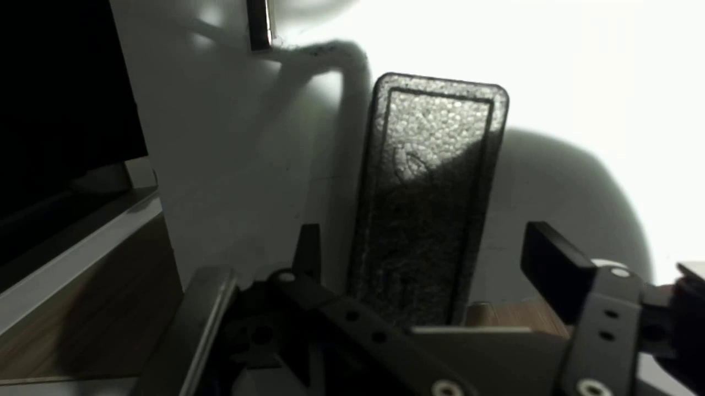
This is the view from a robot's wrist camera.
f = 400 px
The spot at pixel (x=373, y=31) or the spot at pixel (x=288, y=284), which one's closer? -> the spot at pixel (x=288, y=284)
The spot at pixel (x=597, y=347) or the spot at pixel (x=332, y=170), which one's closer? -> the spot at pixel (x=597, y=347)
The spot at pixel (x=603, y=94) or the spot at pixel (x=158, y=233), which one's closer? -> the spot at pixel (x=603, y=94)
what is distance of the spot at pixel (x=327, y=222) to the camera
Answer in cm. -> 19.9cm
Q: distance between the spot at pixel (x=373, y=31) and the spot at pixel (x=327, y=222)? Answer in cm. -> 9.1cm
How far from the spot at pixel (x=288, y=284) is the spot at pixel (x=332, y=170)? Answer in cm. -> 9.0cm
